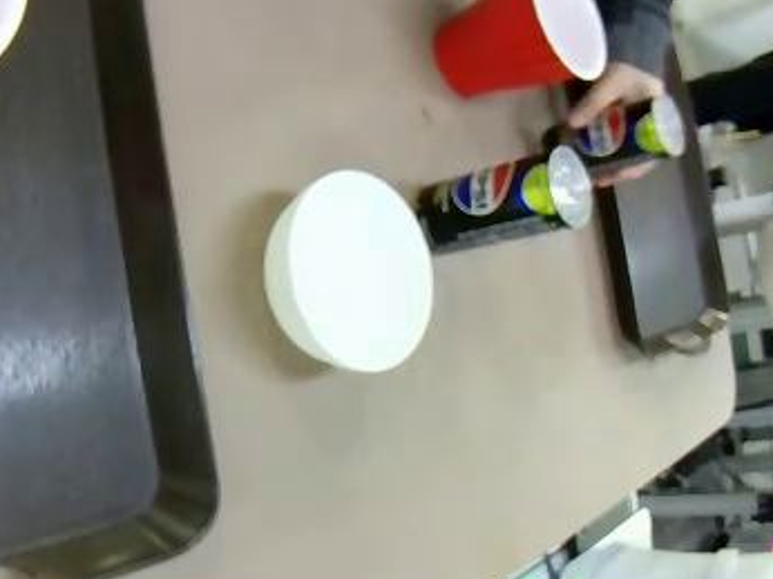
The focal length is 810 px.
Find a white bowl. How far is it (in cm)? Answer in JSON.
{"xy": [349, 255], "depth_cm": 44.5}
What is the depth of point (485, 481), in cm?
58.3
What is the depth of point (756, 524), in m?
2.206
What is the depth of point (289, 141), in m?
0.487
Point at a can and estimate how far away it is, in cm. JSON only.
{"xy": [508, 200], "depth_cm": 49.5}
